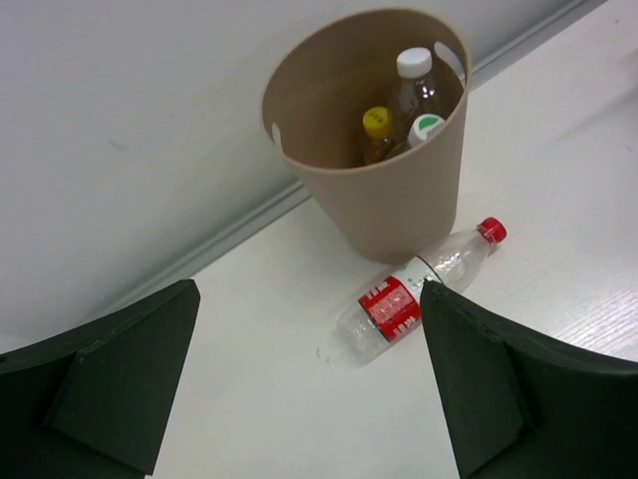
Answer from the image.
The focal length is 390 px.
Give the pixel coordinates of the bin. (399, 205)
